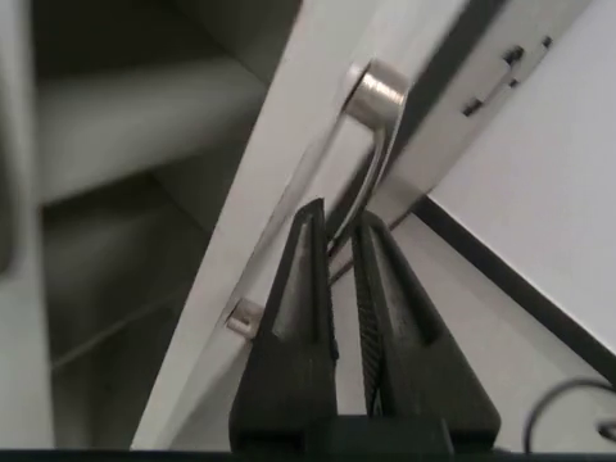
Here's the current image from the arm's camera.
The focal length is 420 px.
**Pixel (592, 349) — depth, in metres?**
about 0.959 metres

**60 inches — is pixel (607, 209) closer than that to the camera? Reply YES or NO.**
YES

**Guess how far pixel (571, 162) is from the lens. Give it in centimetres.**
about 96.7 centimetres

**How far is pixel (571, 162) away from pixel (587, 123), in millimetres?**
about 96 millimetres

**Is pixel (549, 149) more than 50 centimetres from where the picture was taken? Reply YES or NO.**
YES

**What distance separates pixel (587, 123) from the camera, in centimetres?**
about 90.7 centimetres

